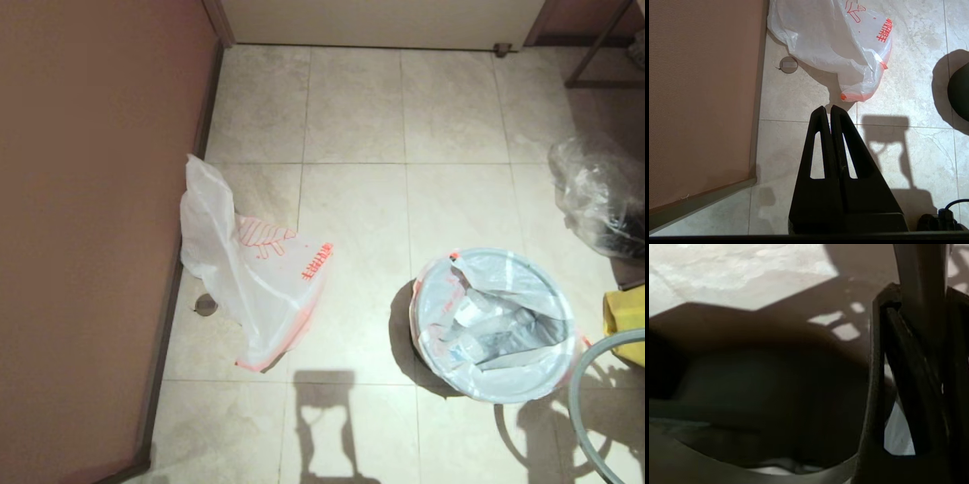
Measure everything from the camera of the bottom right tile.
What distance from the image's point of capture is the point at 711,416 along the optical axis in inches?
22.88

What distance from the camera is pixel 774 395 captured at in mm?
635

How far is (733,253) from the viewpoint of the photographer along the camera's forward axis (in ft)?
1.96

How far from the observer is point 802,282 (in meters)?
0.62

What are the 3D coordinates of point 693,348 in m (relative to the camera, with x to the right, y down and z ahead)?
(-0.163, -0.024, 0.734)

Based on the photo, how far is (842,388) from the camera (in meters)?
0.69

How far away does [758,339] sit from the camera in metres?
0.71

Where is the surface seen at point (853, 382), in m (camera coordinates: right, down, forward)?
(0.065, 0.027, 0.708)

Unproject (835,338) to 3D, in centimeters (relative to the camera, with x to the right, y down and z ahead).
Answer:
(3.8, -3.7, 69.7)

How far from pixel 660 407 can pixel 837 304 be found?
0.25m

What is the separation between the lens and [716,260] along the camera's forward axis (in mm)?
608

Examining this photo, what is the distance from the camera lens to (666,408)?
23.49 inches

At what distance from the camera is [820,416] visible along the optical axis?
2.096ft
